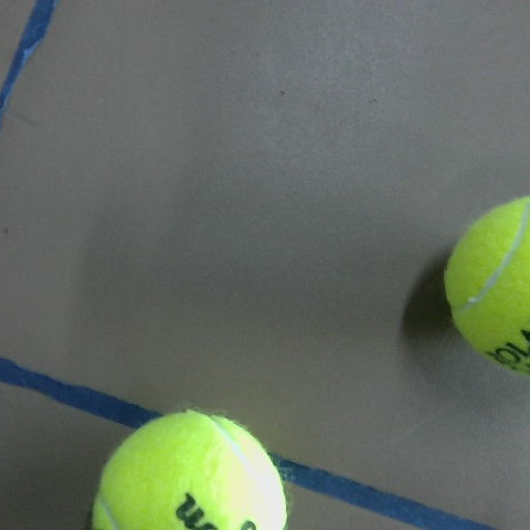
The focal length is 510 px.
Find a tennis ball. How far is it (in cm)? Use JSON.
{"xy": [190, 469], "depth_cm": 15.9}
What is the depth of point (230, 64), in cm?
23.3
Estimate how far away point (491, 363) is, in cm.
22.1
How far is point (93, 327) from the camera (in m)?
0.22
